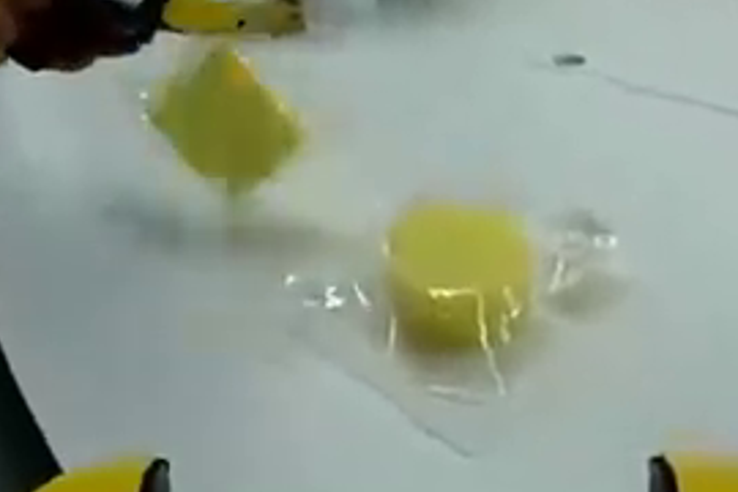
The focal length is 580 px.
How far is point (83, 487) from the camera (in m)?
0.087
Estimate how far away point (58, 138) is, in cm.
61.4
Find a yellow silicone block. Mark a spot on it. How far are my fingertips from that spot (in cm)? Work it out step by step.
Where the fingertips would meet: at (454, 448), depth ≈ 12.8 cm
Yellow silicone block: at (460, 269), depth ≈ 28.2 cm
Forward = object depth - fingertip depth = 28.2 - 12.8 = 15.4 cm
Right of the fingertips ≈ 1.5 cm
Down from the fingertips ≈ -2.8 cm
Straight-line distance = √(forward² + right² + down²) = √(15.4² + 1.5² + (-2.8)²) = 15.7 cm
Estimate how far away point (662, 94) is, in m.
0.519
